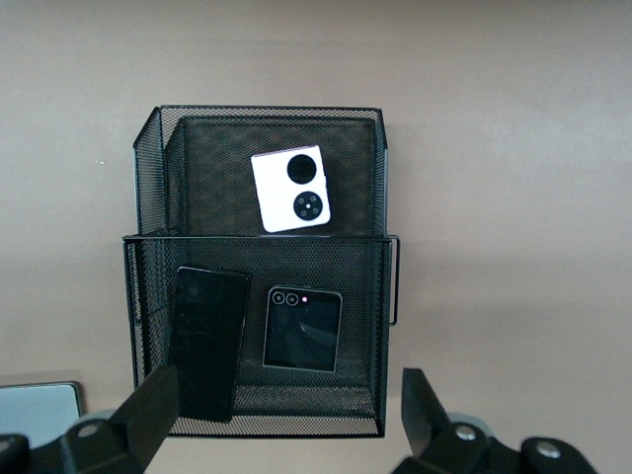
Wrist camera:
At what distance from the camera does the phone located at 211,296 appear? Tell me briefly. Approximately 37.3 cm.
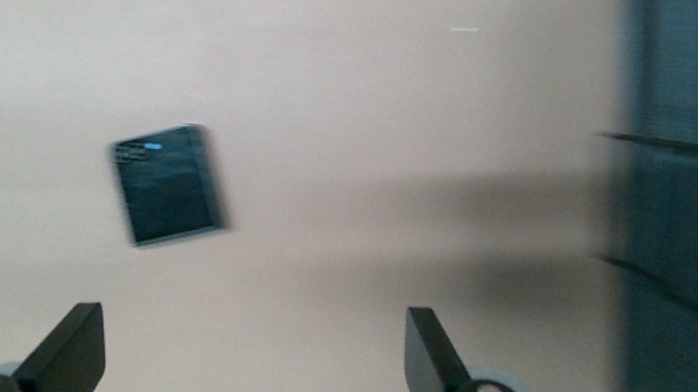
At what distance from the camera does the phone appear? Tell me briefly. Approximately 40.0 cm.
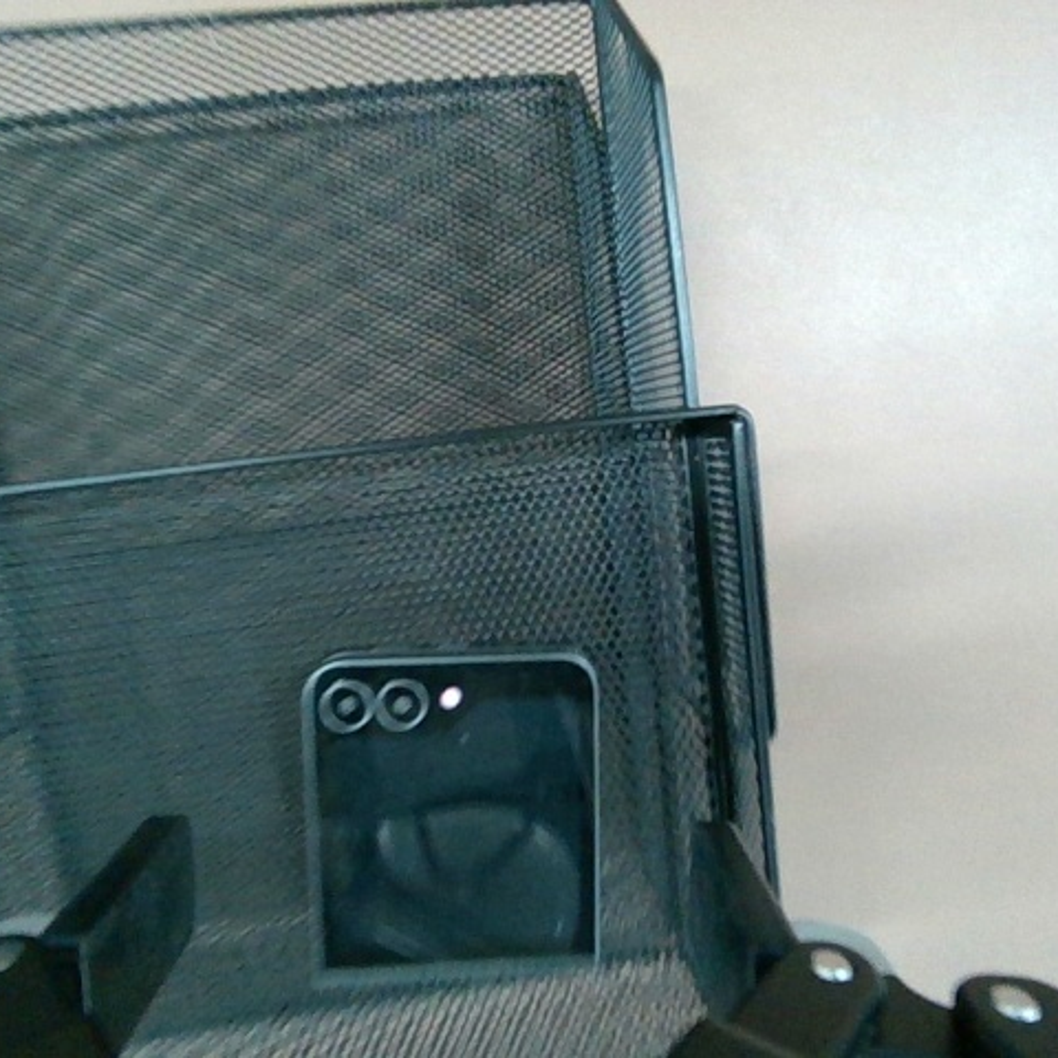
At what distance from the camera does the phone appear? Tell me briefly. Approximately 21.1 cm.
